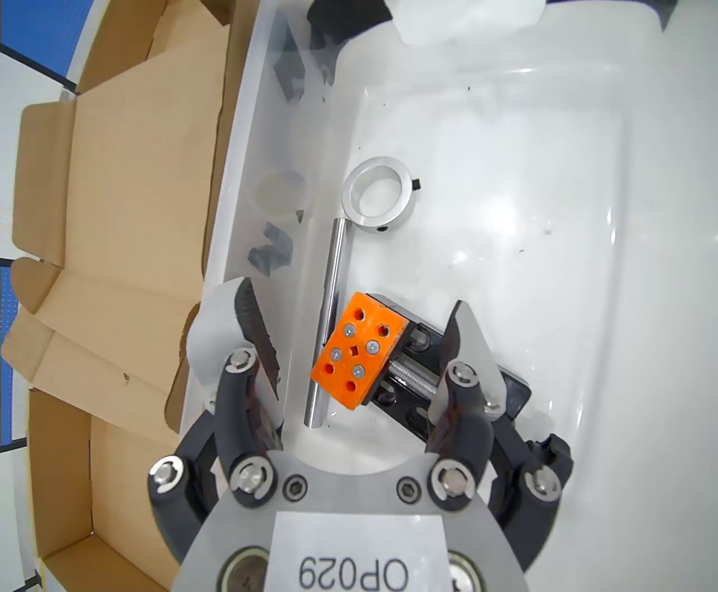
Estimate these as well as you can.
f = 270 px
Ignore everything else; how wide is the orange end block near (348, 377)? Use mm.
The orange end block near (348, 377) is approximately 34 mm in width.

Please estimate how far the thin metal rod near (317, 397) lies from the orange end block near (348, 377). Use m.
The actual distance between the thin metal rod near (317, 397) and the orange end block near (348, 377) is close to 0.048 m.

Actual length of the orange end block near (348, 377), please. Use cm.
Measured along its longest side, the orange end block near (348, 377) is about 5.9 cm.

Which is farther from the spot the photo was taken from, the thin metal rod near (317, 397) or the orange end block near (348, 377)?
Of the thin metal rod near (317, 397) and the orange end block near (348, 377), the more remote from the camera is the thin metal rod.

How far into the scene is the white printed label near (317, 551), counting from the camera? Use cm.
The estimated depth of the white printed label near (317, 551) from the camera is 5.0 cm.

